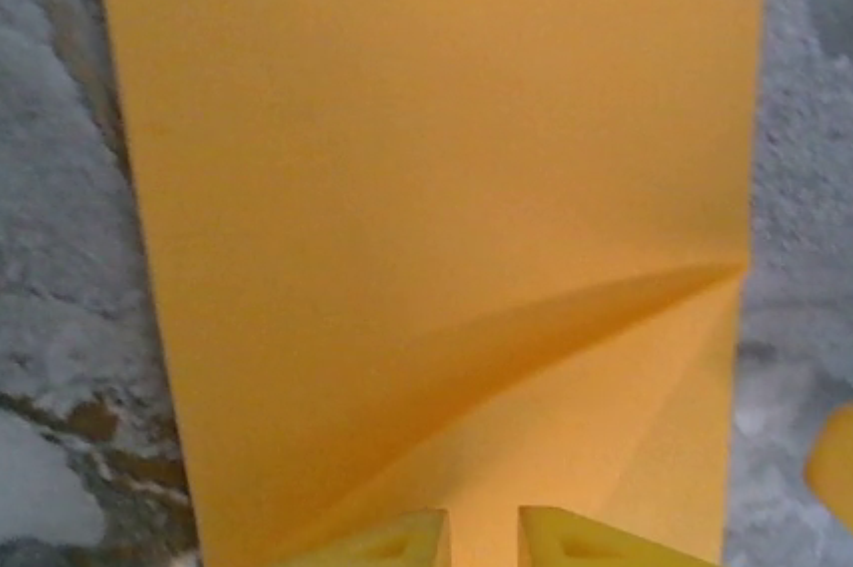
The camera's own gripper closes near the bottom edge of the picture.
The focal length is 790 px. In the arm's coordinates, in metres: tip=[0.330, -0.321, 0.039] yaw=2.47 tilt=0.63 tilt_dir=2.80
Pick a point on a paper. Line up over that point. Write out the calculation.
Paper: at (434, 20)
Spot straight below the gripper: (399, 479)
Gap right in the image: about 0.006 m
Gap up in the image: about 0.061 m
Image right, in the arm's axes = (cos(yaw), sin(yaw)) = (cos(2.47), sin(2.47)) = (-0.783, 0.622)
Image up, in the arm's axes = (-sin(yaw), cos(yaw)) = (-0.622, -0.783)
Move = gap right * image right + gap up * image up = 0.006 * (-0.783, 0.622) + 0.061 * (-0.622, -0.783) = (-0.043, -0.044) m
Target = tip + move = (0.330, -0.321) + (-0.043, -0.044) = (0.287, -0.365) m
Distance to move = sqrt((-0.043)^2 + (-0.044)^2) = 0.062 m
Lined up to begin with (within 0.02 m)? 0.062 >= 0.02, so no
